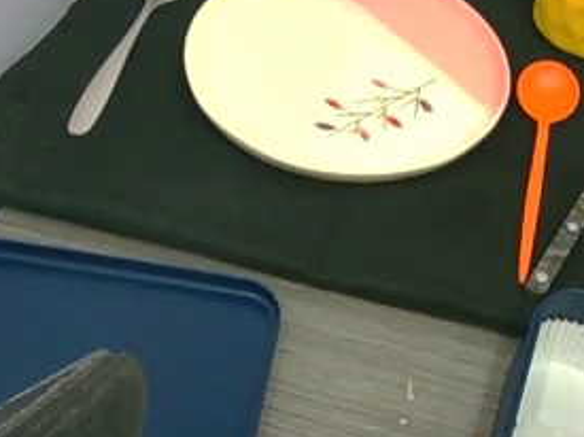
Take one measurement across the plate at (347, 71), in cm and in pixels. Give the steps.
Real size: about 20.6 cm
Opposite edges: (186, 57), (510, 82)
Size in the image = sqrt((510 - 186)^2 + (82 - 57)^2) = 325 px
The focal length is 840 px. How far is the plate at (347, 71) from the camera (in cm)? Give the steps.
Depth = focal length * real size / size in the image = 840 * 20.6 / 325 = 53.2 cm
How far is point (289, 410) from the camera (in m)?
0.403
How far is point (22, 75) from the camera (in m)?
0.507
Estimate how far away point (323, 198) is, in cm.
47.2
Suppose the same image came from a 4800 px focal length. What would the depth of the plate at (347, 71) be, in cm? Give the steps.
Depth = focal length * real size / size in the image = 4800 * 20.6 / 325 = 304.2 cm
